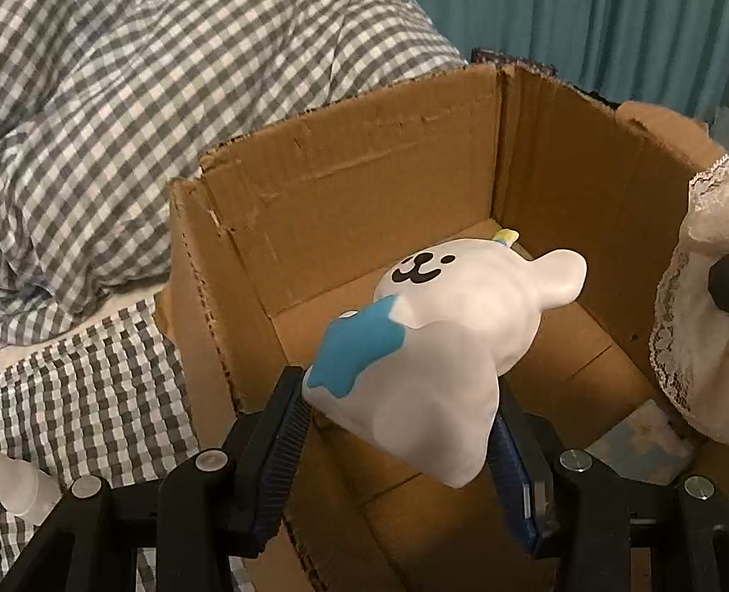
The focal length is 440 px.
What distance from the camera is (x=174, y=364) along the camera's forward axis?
1.027ft

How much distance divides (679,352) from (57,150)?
1.237ft

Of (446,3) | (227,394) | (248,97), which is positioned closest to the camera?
(227,394)

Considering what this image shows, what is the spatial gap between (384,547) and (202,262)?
18.3 centimetres

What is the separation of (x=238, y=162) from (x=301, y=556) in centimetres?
20.5

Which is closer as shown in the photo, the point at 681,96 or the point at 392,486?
the point at 392,486

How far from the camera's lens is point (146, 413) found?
0.290m

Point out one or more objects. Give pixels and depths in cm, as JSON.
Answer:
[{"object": "blue packet", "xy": [642, 442], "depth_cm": 20.9}, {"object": "white bear toy", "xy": [465, 308], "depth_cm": 8.9}, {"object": "open cardboard box", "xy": [337, 187], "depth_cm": 27.8}, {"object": "heaped checked duvet", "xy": [90, 67], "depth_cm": 26.6}]

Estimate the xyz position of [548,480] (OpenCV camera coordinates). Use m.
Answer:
(0.034, 0.035, 0.072)

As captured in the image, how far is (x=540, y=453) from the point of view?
0.259ft

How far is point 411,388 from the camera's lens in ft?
0.259

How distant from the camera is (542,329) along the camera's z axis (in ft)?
0.975

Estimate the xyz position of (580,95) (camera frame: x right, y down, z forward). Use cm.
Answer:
(13.2, -12.2, 22.4)

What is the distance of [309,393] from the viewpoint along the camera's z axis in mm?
96

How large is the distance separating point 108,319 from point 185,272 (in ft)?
0.692

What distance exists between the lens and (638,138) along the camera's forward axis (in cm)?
20.0

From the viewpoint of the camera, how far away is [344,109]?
0.243m

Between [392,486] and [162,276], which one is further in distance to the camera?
[162,276]
